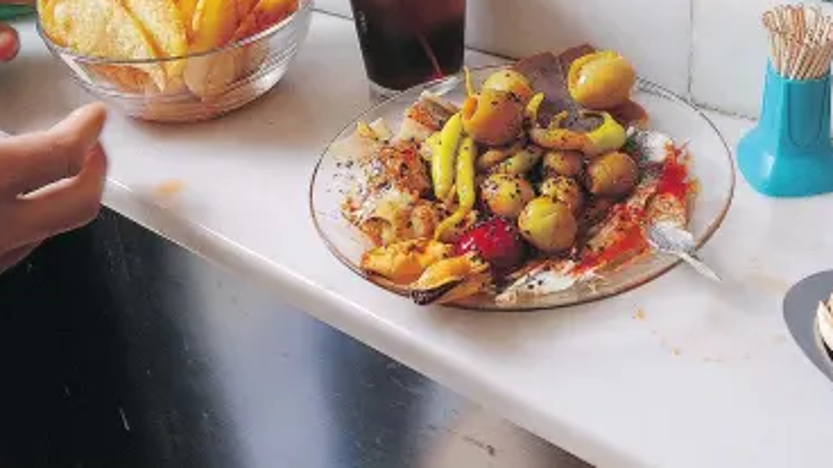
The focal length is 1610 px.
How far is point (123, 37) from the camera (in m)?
0.790
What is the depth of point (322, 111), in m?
0.844
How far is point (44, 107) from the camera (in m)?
0.852
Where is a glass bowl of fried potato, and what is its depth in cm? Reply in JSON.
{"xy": [179, 14], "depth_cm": 78.6}
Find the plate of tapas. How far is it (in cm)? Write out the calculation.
Pixel: (524, 186)
Edge pixels: (315, 209), (732, 163)
Span in the image = √((732 - 315)² + (209 - 163)²) = 420 px
Physical span ≈ 19.2 cm
Distance = focal length · physical span / span in the image = 1610 · 19.2 / 420 = 73.6 cm
